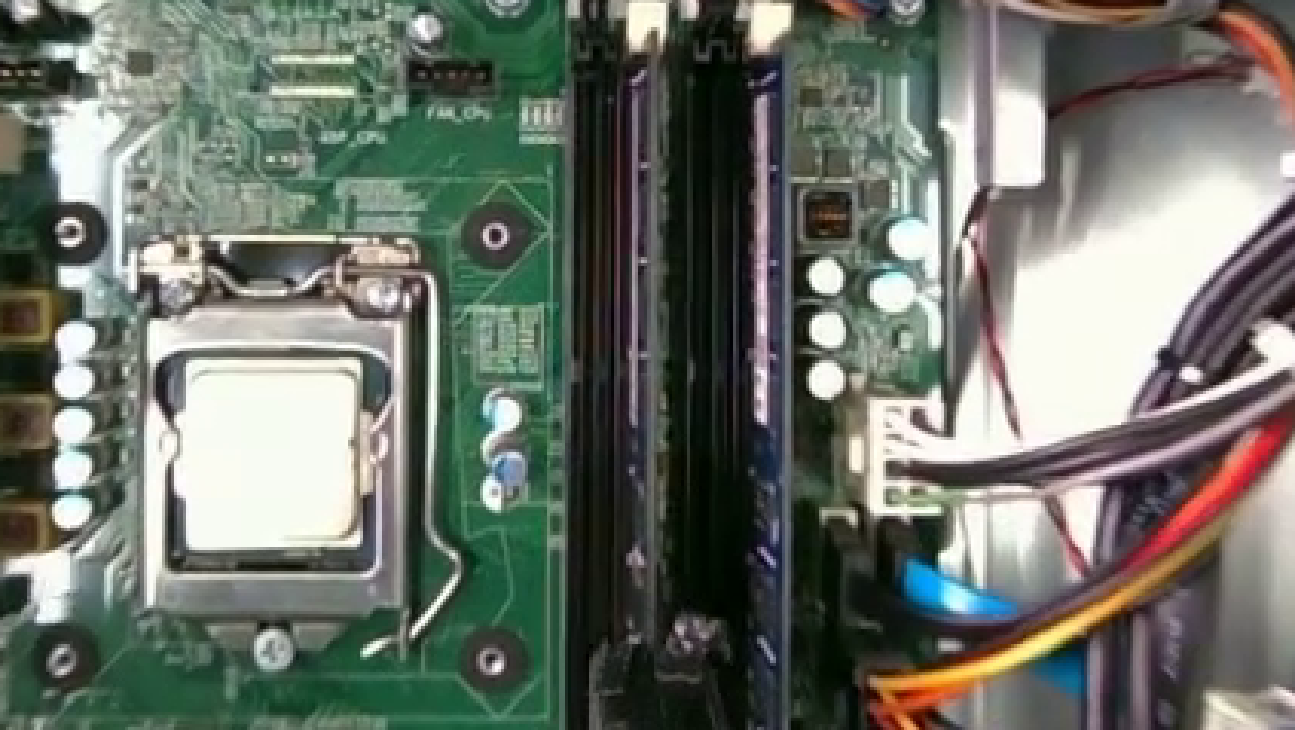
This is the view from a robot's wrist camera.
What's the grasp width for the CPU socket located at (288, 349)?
1.9 inches
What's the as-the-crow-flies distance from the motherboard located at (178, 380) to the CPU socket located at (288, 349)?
0.8 inches
